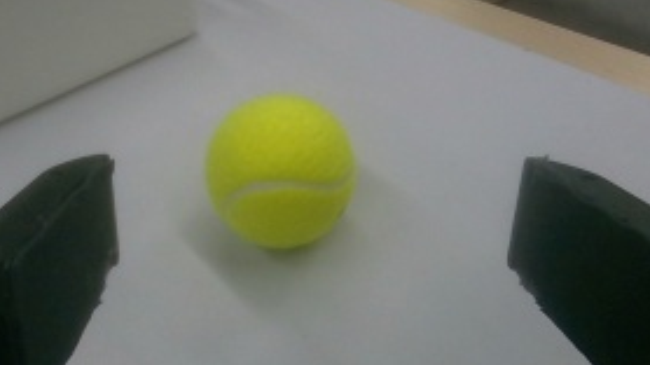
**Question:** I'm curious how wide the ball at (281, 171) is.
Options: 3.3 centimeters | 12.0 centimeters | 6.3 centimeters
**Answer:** 6.3 centimeters

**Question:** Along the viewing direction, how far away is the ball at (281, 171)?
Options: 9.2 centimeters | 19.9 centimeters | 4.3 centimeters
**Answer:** 19.9 centimeters

